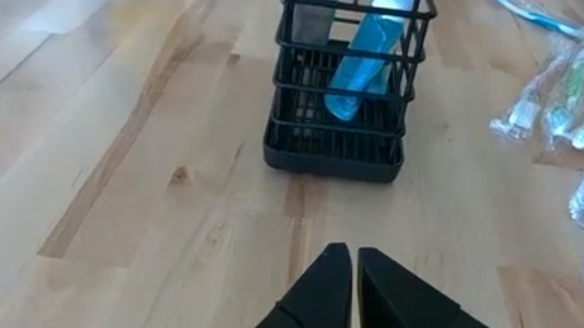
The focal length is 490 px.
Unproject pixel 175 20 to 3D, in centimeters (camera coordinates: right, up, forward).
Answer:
(-10.5, 12.9, 44.7)

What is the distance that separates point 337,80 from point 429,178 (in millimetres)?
82

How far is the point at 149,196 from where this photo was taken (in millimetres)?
267

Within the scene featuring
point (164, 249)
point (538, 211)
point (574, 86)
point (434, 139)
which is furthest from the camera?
point (574, 86)

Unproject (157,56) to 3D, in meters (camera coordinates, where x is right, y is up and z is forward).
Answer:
(-0.106, 0.085, 0.391)

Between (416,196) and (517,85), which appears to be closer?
(416,196)

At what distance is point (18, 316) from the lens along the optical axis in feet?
0.67

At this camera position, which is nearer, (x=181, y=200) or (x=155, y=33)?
(x=181, y=200)

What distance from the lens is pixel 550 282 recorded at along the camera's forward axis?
238mm

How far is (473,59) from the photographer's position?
0.43 metres

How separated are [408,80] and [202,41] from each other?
21.8 centimetres

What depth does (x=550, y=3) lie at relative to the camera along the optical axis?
57.3 centimetres

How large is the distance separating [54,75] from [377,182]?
242 mm

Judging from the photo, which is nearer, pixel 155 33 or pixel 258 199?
pixel 258 199

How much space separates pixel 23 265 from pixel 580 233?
28.8 centimetres

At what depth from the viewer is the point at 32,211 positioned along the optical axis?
252 mm

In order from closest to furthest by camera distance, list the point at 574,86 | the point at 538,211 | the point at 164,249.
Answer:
the point at 164,249 < the point at 538,211 < the point at 574,86

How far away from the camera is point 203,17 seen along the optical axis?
45.6 centimetres

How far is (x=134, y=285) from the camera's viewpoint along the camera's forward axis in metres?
0.22

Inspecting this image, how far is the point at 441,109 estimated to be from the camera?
0.36 m

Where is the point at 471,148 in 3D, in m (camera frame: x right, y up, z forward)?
(0.121, 0.010, 0.323)

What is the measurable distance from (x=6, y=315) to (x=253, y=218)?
11.8cm

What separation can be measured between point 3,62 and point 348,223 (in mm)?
284
